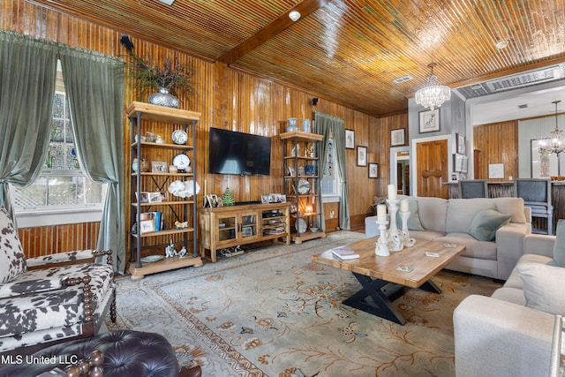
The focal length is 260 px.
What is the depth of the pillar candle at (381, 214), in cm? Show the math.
Edges: (381, 203), (382, 221)
Physical size ~ 15.1 cm
Size in pixels = sqrt((382 - 381)**2 + (221 - 203)**2) = 18 px
Depth = focal length * physical size / size in pixels = 260 * 15.1 / 18 = 218.1 cm
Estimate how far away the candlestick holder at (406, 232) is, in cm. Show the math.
Edges: (404, 212), (409, 247)
Physical size ~ 35.0 cm
Size in pixels = sqrt((409 - 404)**2 + (247 - 212)**2) = 35 px
Depth = focal length * physical size / size in pixels = 260 * 35.0 / 35 = 260.0 cm
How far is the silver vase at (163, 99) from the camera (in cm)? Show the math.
Edges: (148, 97), (179, 103)
Physical size ~ 40.7 cm
Size in pixels = sqrt((179 - 148)**2 + (103 - 97)**2) = 32 px
Depth = focal length * physical size / size in pixels = 260 * 40.7 / 32 = 330.7 cm
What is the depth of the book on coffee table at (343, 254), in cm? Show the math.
Edges: (331, 254), (358, 254)
Physical size ~ 23.1 cm
Size in pixels = 358 - 331 = 27 px
Depth = focal length * physical size / size in pixels = 260 * 23.1 / 27 = 222.4 cm
